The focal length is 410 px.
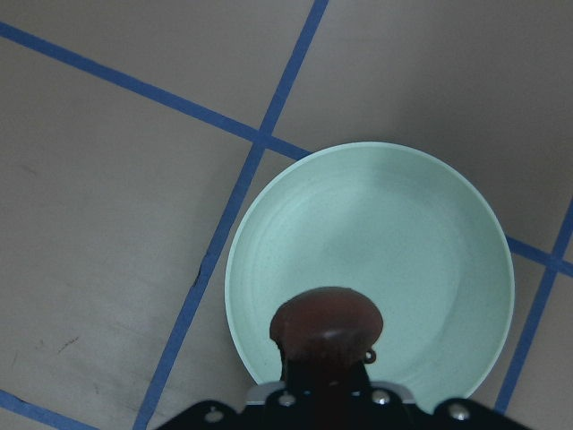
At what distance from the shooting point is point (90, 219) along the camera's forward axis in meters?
0.295

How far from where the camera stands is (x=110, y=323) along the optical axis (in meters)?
0.293

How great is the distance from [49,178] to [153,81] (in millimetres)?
102

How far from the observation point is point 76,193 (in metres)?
0.295

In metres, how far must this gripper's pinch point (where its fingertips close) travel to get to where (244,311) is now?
0.134

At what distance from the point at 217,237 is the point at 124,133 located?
0.100m

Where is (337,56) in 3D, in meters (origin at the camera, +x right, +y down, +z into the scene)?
(0.035, -0.117, 0.308)

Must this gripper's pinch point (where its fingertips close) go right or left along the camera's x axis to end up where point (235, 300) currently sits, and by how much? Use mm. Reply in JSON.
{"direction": "left", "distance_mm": 49}

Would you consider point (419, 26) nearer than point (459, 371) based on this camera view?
No

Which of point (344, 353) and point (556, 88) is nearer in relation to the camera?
point (344, 353)

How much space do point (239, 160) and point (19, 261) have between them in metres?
0.171

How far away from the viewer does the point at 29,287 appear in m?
0.291

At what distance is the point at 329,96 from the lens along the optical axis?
30.7 centimetres

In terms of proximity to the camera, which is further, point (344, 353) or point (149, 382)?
point (149, 382)

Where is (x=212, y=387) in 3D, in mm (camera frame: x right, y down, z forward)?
(-56, 124, 296)

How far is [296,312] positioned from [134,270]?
18.6cm

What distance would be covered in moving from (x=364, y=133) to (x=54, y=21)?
0.788ft

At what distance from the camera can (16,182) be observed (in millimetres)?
293

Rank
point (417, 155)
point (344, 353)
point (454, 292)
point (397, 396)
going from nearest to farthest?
point (397, 396), point (344, 353), point (417, 155), point (454, 292)

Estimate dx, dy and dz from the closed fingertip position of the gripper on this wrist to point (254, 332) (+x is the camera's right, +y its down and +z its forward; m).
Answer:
(-0.037, 0.024, 0.128)

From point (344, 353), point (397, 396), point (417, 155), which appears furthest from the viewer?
point (417, 155)

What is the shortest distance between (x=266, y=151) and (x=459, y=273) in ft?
0.550

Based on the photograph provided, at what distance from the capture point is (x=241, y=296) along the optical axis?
0.286 m

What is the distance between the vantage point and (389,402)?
0.111m

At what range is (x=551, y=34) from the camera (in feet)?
1.044

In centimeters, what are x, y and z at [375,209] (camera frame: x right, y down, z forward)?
(6.2, -0.4, 30.4)

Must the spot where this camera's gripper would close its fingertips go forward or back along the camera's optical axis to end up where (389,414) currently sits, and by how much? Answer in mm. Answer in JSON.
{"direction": "back", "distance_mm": 53}
